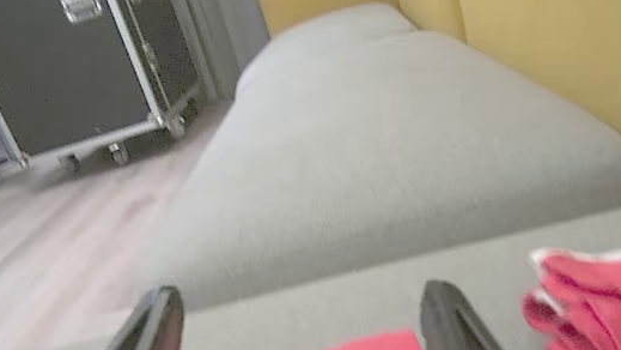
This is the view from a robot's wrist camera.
In this photo, of pixel (x=560, y=16) and pixel (x=227, y=40), the more distant one is pixel (x=227, y=40).
Of the pair pixel (x=23, y=235) and pixel (x=110, y=22), the one farther out is pixel (x=110, y=22).
Pixel (x=444, y=59) lies at roughly 1.07 meters from the camera.
The distance between the lens and pixel (x=120, y=8) is 2.51 meters.
The distance from the camera to pixel (x=193, y=6) is 3.56 meters.
From pixel (x=110, y=22) to pixel (x=227, y=40) it is 1.17 meters.
